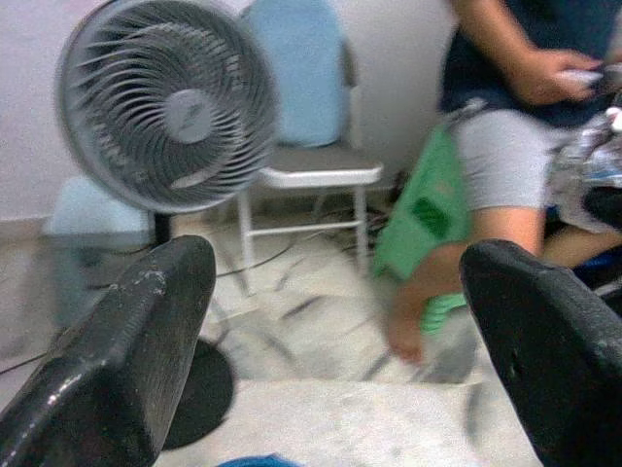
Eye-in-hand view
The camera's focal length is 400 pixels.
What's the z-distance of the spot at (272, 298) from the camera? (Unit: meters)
1.186
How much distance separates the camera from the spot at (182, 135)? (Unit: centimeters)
48.5
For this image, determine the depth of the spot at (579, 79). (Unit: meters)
0.799
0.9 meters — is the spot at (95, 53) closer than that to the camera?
yes
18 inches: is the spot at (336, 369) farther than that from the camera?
yes
